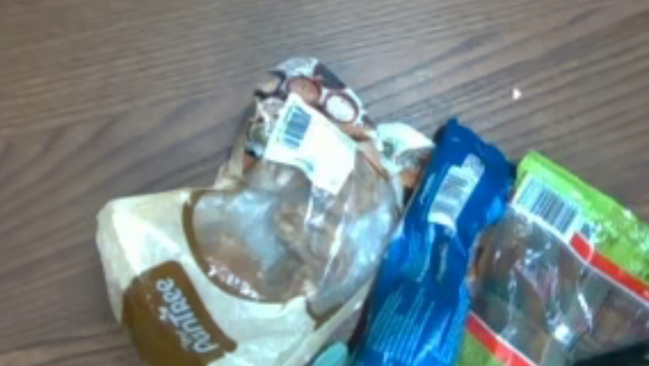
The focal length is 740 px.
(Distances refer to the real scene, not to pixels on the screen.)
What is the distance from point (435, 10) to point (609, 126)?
13.0 cm

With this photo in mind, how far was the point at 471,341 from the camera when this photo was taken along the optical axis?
428mm

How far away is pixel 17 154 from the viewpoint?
0.444m

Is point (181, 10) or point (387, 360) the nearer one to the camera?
point (387, 360)

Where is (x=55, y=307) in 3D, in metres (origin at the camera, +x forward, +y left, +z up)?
(0.437, 0.159, -0.073)

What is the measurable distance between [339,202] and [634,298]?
6.77 inches

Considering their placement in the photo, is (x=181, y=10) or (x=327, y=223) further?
(x=181, y=10)

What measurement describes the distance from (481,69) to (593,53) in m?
0.073

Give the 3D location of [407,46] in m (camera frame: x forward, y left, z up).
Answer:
(0.465, -0.052, 0.086)

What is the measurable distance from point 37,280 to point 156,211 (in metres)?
0.095

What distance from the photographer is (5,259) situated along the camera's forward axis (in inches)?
17.24

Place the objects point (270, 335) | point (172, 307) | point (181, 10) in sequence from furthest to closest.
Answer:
1. point (181, 10)
2. point (270, 335)
3. point (172, 307)

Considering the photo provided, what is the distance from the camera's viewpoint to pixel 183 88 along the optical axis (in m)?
0.454

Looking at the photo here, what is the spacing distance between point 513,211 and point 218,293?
0.173 m

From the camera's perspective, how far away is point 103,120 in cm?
44.9

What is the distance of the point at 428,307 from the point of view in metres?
0.411

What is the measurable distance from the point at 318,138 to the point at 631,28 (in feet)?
0.714

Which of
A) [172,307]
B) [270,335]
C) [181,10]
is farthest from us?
[181,10]

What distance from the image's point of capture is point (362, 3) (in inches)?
18.33

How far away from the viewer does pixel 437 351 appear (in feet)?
1.336

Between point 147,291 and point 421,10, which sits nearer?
point 147,291

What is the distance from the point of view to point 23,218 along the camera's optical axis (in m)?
0.441

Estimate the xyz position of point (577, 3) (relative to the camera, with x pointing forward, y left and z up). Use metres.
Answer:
(0.474, -0.161, 0.115)
